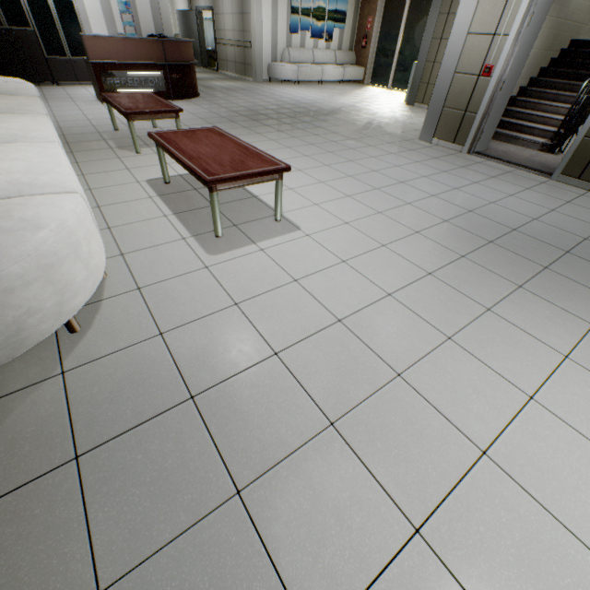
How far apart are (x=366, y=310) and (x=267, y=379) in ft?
2.83

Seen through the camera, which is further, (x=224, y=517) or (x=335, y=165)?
(x=335, y=165)

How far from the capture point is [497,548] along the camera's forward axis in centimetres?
110

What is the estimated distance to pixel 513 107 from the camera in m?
6.54

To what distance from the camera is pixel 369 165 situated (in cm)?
450

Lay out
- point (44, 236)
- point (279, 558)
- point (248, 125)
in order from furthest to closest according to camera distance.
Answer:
point (248, 125) → point (44, 236) → point (279, 558)

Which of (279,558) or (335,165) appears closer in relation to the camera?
(279,558)

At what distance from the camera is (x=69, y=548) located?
3.39 feet

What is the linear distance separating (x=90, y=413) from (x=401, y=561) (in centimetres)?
144

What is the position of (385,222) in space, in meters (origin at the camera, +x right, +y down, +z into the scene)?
(0.95, -0.76, 3.08)

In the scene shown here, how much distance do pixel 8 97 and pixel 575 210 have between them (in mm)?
7103

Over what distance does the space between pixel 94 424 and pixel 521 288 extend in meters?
2.98

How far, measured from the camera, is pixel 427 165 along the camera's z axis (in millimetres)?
4676

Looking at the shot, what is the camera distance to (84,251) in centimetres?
166

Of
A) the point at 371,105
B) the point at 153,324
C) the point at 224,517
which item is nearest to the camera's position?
the point at 224,517

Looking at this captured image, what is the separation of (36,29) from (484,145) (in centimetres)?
1088

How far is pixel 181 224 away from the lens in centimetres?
279

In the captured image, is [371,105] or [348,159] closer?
[348,159]

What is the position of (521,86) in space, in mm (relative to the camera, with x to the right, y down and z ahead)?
(5077, -4684, 6617)

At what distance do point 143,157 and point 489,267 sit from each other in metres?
4.49

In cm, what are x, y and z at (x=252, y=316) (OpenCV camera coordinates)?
(-28, 14, 194)

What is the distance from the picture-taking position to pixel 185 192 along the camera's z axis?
3.36m

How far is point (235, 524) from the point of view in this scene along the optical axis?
3.65 ft
